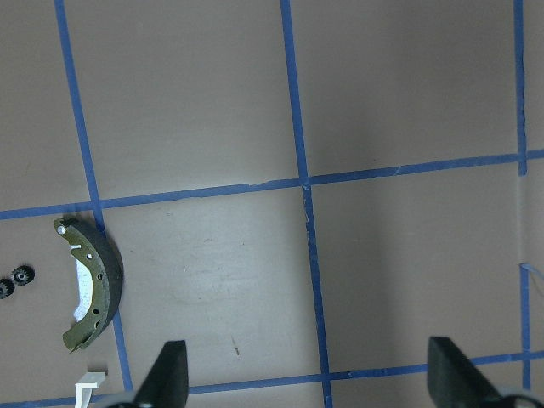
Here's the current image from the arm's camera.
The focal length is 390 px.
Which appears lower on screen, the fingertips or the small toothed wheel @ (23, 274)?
the fingertips
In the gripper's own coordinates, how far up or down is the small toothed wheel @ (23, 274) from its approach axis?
down by 2.2 in
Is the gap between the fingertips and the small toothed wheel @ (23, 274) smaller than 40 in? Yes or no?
yes
